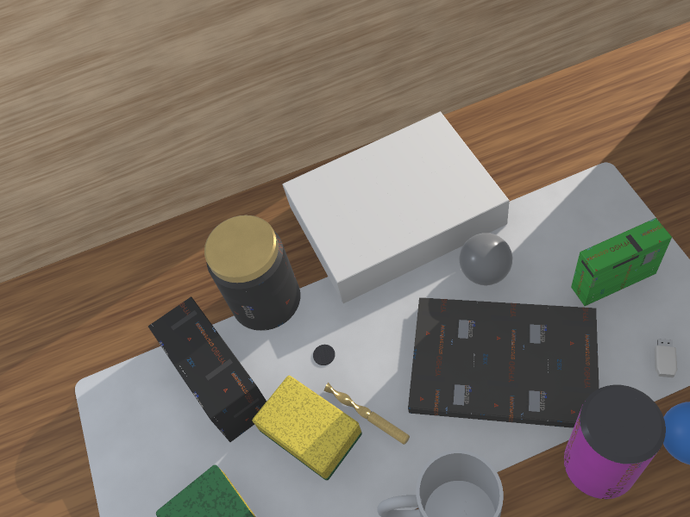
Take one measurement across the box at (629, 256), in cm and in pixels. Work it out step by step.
Real size ≈ 10.6 cm
Edges: (572, 283), (671, 238)
Size in pixels = √((671 - 572)² + (283 - 238)²) = 109 px
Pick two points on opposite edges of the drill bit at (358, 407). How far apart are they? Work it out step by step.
Real size ≈ 10.1 cm
Edges: (326, 386), (407, 440)
Size in pixels = √((407 - 326)² + (440 - 386)²) = 97 px
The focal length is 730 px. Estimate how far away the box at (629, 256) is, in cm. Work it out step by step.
Distance = focal length × real size / size in pixels = 730 × 10.6 / 109 = 71.0 cm
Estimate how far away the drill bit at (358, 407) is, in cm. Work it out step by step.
Distance = focal length × real size / size in pixels = 730 × 10.1 / 97 = 76.0 cm
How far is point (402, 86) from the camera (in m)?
1.100
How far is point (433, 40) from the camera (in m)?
1.047
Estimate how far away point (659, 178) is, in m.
0.851
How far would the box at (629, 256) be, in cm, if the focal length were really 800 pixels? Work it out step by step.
Distance = focal length × real size / size in pixels = 800 × 10.6 / 109 = 77.8 cm
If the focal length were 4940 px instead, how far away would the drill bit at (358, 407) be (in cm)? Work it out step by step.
Distance = focal length × real size / size in pixels = 4940 × 10.1 / 97 = 514.4 cm
